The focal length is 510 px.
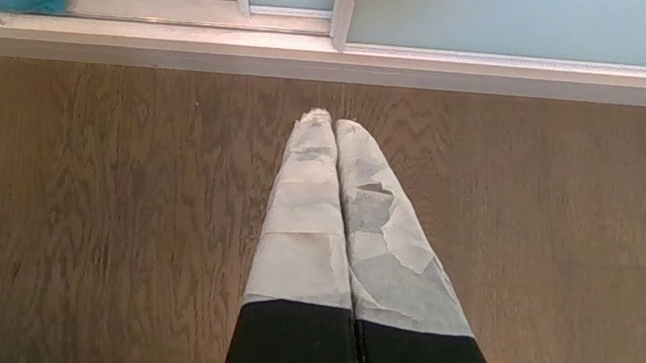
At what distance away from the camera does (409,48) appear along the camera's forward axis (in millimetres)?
589

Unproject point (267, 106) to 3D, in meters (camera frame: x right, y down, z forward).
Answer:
(-0.072, -0.097, 0.650)

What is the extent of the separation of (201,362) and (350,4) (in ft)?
1.397

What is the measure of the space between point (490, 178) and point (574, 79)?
15.2cm

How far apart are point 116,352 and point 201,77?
34.8 centimetres

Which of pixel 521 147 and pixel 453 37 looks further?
pixel 521 147

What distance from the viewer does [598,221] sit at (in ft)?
2.161

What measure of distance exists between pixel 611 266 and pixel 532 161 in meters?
0.155

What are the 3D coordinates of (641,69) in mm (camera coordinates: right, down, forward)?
(365, -130, 612)

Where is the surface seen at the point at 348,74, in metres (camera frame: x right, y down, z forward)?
(0.031, -0.135, 0.645)

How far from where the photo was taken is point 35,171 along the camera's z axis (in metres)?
0.612

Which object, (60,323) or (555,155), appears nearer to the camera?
(60,323)

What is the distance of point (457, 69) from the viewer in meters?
0.623

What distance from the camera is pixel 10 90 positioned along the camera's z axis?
2.061ft

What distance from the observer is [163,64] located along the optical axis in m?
0.643

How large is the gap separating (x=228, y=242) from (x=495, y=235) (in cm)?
32.4

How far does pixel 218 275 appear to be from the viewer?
60.7 centimetres

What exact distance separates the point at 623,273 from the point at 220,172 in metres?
0.504

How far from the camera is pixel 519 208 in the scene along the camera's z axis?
0.652 m

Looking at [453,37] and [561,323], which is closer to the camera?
[453,37]

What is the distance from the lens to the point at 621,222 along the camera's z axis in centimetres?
66.1
